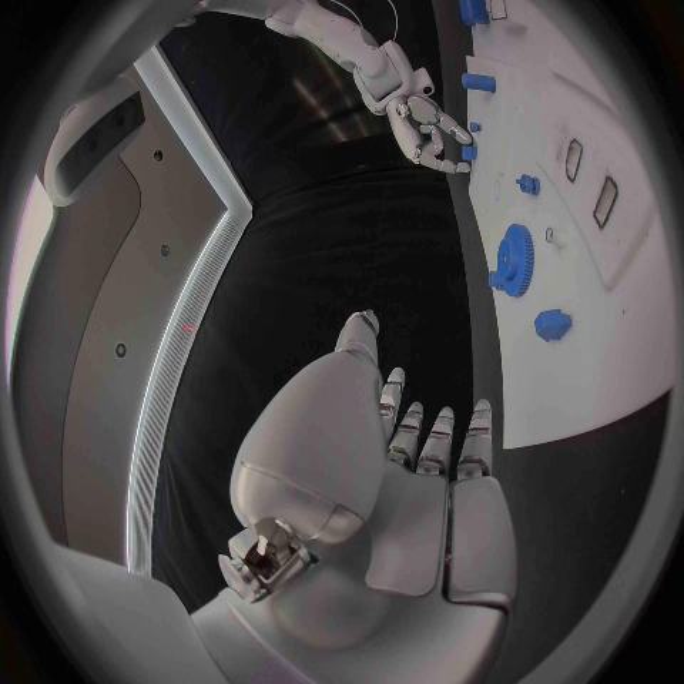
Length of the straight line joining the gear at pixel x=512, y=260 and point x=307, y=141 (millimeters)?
1491 mm
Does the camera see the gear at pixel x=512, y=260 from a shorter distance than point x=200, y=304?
Yes
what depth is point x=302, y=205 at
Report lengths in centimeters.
126.3 cm
